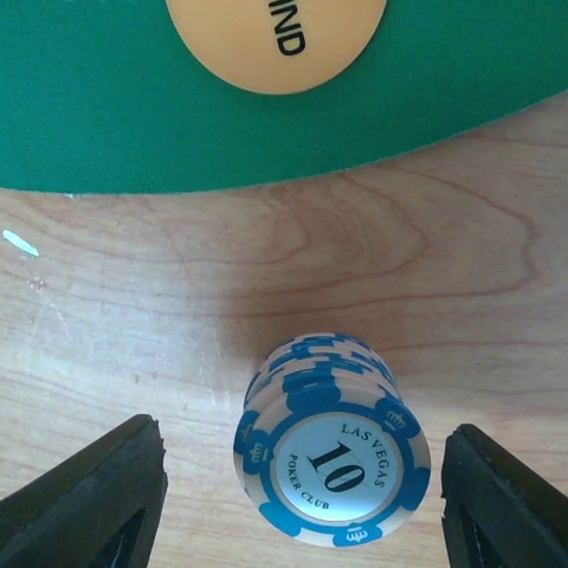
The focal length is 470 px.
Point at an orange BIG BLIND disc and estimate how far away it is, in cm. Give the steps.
Location: (266, 46)
Opposite edges: (188, 47), (365, 47)
Size in the image = 365 − 188 = 177 px
Actual size ≈ 3.9 cm
Distance from the camera = focal length × actual size / size in the image = 470 × 3.9 / 177 = 10.4 cm
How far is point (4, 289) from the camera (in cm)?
12.3
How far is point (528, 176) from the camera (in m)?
0.111
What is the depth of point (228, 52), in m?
0.102
